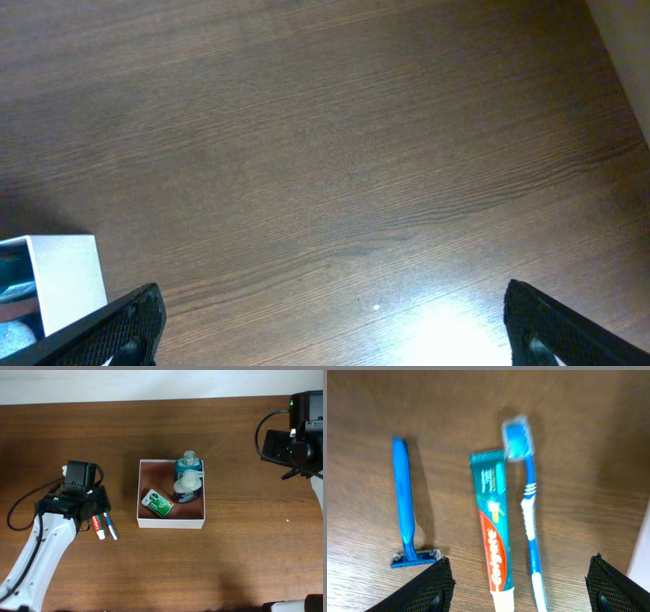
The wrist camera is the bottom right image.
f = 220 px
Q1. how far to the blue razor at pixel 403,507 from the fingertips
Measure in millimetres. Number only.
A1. 138

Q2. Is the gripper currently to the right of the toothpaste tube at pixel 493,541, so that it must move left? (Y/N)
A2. Y

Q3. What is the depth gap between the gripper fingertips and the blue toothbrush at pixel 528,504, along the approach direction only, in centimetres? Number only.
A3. 10.2

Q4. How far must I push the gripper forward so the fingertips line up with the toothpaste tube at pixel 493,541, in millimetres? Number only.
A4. 81

